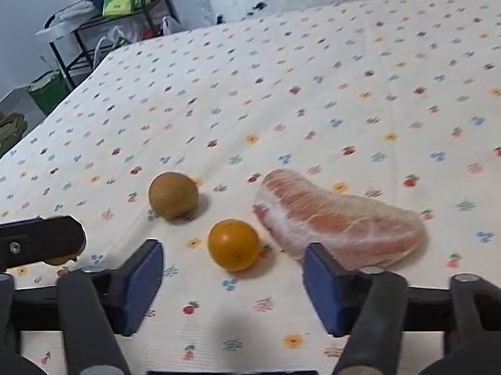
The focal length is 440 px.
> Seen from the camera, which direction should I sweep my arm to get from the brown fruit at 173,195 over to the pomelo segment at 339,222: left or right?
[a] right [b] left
a
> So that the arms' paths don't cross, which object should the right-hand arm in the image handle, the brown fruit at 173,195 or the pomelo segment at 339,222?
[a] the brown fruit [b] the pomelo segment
b
